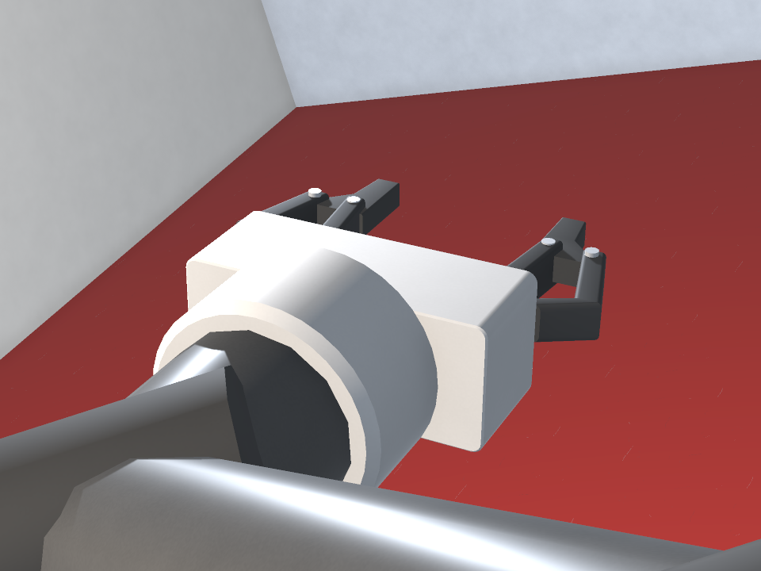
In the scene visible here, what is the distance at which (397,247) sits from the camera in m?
0.51

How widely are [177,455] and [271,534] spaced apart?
0.263ft

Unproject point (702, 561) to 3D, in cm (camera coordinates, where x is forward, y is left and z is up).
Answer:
(20.8, -4.0, -3.5)

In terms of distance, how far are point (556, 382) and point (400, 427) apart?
210.0 cm

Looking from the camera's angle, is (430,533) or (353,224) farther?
(353,224)

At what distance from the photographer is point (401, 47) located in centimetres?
390.0

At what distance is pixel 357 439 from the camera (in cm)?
44.4

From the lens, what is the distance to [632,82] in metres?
3.60

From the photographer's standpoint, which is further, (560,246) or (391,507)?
(560,246)

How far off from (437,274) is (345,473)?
7.4 centimetres

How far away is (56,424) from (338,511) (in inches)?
4.77

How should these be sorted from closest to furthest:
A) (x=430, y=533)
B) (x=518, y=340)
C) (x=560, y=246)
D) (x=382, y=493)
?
1. (x=430, y=533)
2. (x=382, y=493)
3. (x=518, y=340)
4. (x=560, y=246)

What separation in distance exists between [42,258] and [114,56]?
49.3 cm

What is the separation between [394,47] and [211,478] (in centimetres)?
362.3

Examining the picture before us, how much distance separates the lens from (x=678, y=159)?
316.5cm

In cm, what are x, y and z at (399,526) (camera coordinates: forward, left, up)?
(27.6, -0.3, -4.0)

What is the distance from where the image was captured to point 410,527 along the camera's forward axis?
273 millimetres

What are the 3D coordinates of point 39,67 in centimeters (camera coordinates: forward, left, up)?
(335.3, 68.7, 43.8)

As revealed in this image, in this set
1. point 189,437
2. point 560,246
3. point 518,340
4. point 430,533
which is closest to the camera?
point 430,533

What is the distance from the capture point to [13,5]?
10.810ft

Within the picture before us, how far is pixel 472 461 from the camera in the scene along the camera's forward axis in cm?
240.1

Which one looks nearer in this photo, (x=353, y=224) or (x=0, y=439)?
(x=0, y=439)

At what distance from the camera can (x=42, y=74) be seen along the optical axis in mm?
3361
